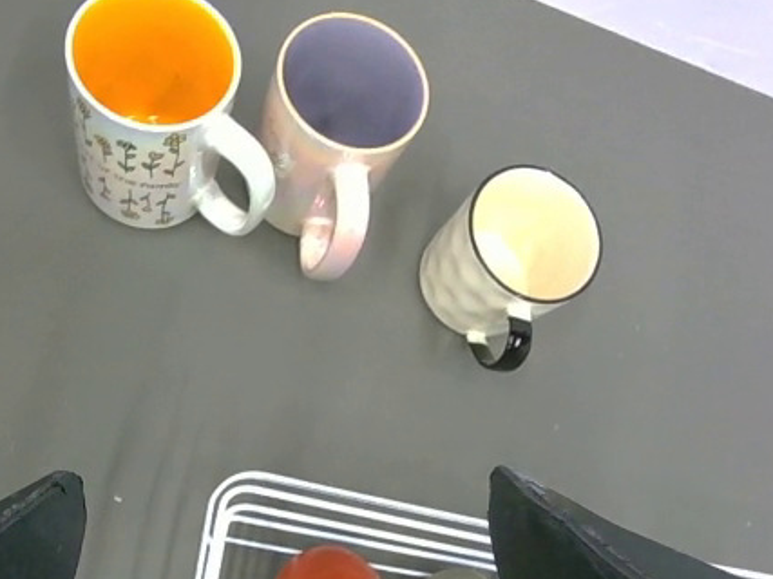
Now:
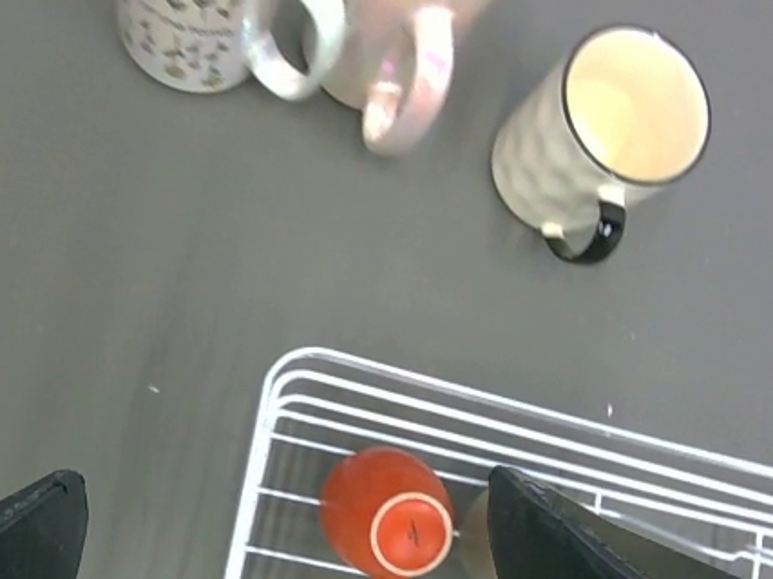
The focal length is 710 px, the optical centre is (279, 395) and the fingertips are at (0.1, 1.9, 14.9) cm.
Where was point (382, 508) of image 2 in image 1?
out of view
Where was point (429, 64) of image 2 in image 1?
[348, 210]
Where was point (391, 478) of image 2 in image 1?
[332, 578]
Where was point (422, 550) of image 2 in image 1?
out of view
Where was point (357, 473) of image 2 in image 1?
[303, 571]
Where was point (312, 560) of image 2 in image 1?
out of view
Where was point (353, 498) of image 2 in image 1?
out of view
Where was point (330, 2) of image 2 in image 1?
[259, 163]
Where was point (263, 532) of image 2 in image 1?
out of view
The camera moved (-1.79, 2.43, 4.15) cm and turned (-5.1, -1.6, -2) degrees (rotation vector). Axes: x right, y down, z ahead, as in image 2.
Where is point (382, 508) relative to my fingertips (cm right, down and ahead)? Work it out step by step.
Same point in image 1: out of view, so can't triangulate
Depth: about 31.4 cm
Right of the camera = (x - centre x) * depth / focal length = (382 - 279) * 31.4 / 710 = 4.6 cm
Down from the camera = (y - centre y) * depth / focal length = (508 - 395) * 31.4 / 710 = 5.0 cm
Offset = (right, down, depth) - fingertips = (4.6, 5.0, 31.4) - (0.1, 1.9, 14.9) = (4.5, 3.1, 16.5) cm
Between the fingers? no
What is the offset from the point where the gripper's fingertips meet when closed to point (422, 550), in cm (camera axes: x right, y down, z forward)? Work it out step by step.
Same point in image 1: out of view, so can't triangulate
Depth: about 31.7 cm
Right of the camera = (x - centre x) * depth / focal length = (422 - 279) * 31.7 / 710 = 6.4 cm
Down from the camera = (y - centre y) * depth / focal length = (550 - 395) * 31.7 / 710 = 6.9 cm
Offset = (right, down, depth) - fingertips = (6.4, 6.9, 31.7) - (0.1, 1.9, 14.9) = (6.3, 5.0, 16.8) cm
Between the fingers? no
